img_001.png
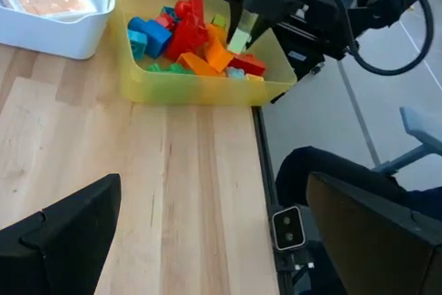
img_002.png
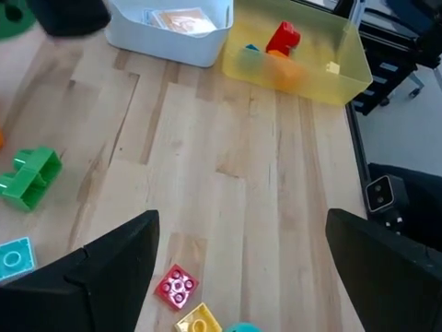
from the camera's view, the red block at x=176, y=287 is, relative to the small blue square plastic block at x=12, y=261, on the right.
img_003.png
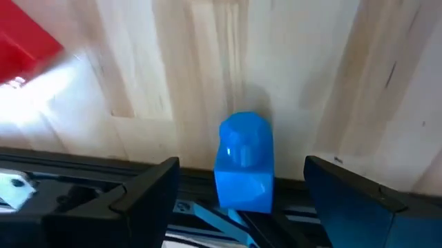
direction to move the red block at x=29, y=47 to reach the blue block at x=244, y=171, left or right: right
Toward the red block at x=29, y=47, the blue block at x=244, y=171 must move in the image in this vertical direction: up.
